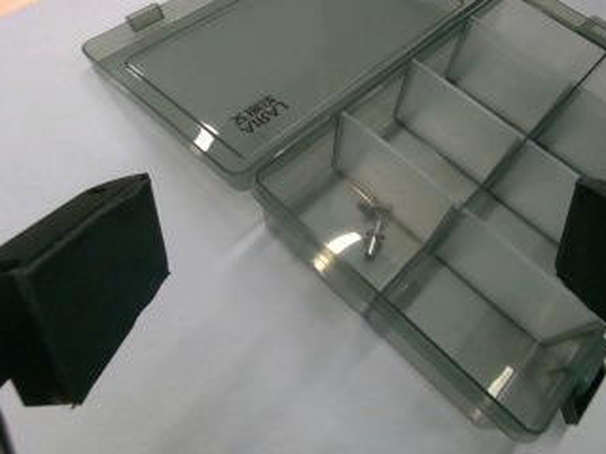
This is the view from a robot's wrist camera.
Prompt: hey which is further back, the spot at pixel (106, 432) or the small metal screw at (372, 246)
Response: The small metal screw at (372, 246)

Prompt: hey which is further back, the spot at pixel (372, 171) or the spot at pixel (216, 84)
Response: The spot at pixel (216, 84)

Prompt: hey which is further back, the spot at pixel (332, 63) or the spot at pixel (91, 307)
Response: The spot at pixel (332, 63)

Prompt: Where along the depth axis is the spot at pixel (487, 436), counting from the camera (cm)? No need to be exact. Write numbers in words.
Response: Fifteen centimetres

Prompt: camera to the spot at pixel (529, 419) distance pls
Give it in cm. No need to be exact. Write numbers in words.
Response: Fifteen centimetres

